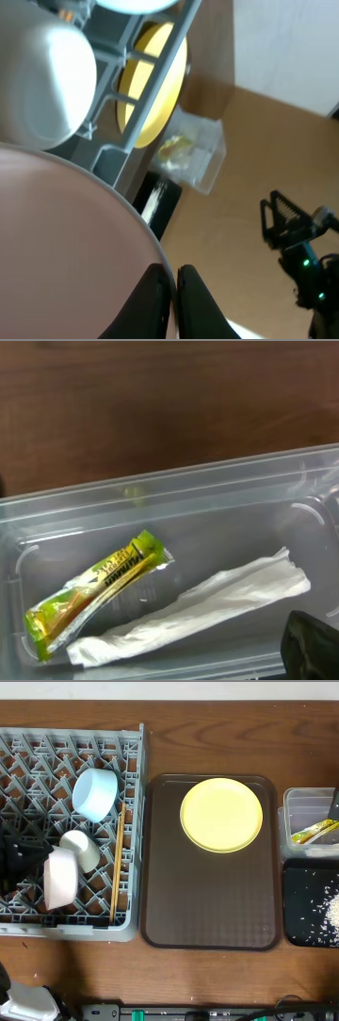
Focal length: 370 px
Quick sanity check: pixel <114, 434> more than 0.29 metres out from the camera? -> yep
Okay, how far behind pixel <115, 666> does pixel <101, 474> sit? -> Estimated 0.068 metres.
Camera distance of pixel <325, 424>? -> It's about 0.396 metres away.
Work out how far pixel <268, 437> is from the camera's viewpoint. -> Estimated at 0.385 metres.
